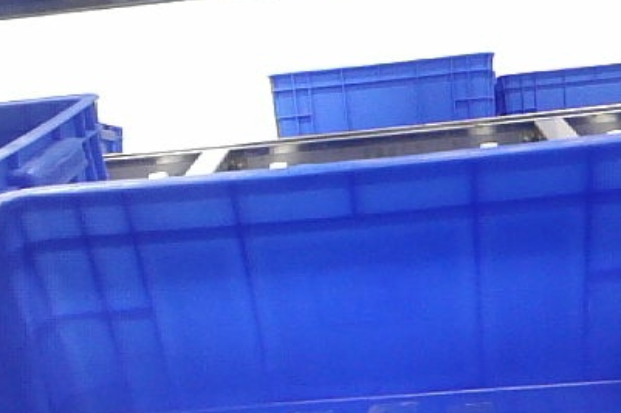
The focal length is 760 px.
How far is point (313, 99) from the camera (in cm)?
150.0
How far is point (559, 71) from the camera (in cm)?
178.9
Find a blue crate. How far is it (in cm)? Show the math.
Pixel: (414, 92)
Edges: (275, 107), (492, 84)
Size in the image = √((492 − 275)² + (107 − 84)²) = 218 px
Actual size ≈ 42.5 cm
Depth = focal length × actual size / size in the image = 760 × 42.5 / 218 = 148.2 cm
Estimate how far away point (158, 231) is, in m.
0.454
